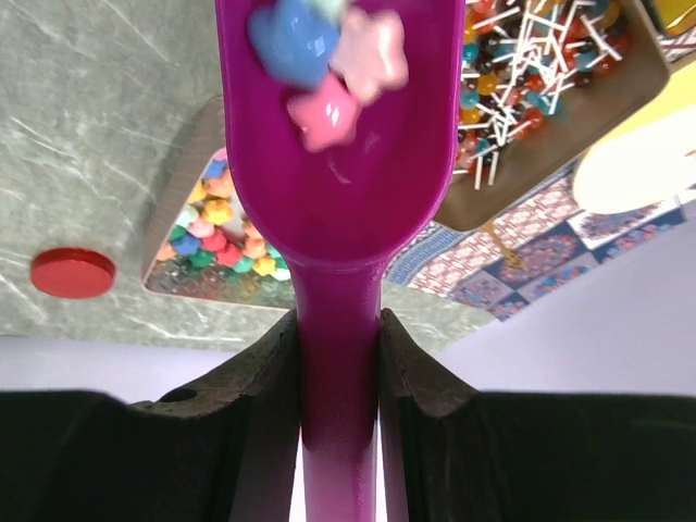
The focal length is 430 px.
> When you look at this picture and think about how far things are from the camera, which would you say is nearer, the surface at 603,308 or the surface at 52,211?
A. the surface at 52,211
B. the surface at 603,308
A.
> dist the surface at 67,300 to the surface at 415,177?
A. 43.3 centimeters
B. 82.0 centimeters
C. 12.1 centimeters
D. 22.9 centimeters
A.
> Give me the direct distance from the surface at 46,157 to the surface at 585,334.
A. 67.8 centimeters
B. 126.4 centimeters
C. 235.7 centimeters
A.
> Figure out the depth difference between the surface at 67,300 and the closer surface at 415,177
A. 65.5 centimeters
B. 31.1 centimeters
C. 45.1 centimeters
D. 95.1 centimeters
B.
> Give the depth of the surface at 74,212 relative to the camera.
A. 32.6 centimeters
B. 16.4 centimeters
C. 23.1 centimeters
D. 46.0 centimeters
A.
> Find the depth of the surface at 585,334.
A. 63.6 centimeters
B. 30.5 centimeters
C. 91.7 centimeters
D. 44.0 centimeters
A.
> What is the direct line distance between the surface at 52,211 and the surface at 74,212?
1.4 centimeters
